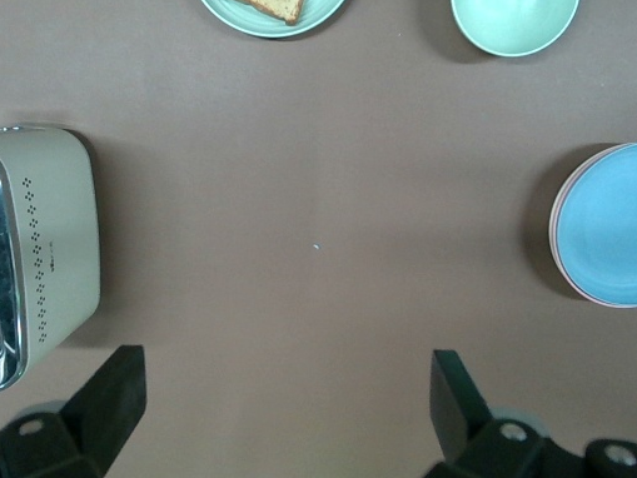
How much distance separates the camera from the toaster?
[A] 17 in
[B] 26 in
A
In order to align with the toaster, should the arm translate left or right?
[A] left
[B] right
A
